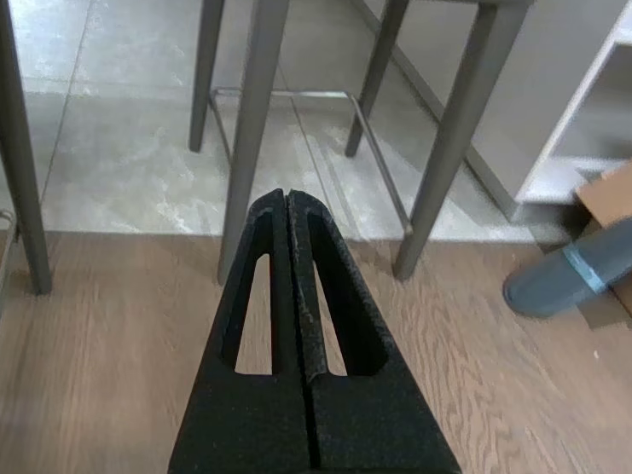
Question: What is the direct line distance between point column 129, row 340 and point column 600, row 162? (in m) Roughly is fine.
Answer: 1.1

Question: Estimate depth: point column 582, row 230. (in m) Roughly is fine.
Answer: 1.4

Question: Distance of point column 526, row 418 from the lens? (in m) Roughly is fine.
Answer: 0.9

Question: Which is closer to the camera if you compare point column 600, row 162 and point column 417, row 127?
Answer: point column 600, row 162

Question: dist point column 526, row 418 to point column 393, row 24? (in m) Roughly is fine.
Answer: 0.8

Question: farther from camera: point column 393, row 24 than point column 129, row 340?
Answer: Yes

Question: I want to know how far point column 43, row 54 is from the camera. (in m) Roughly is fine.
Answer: 1.5

